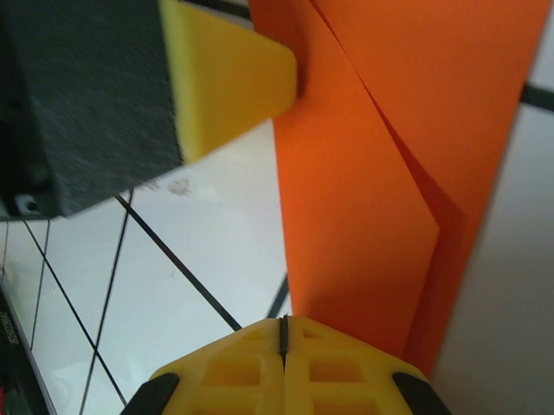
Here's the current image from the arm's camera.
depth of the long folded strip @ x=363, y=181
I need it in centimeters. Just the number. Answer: 8.8
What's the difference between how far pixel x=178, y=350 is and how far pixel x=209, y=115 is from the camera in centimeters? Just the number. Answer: 7.2
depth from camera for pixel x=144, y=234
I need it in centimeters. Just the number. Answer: 16.4
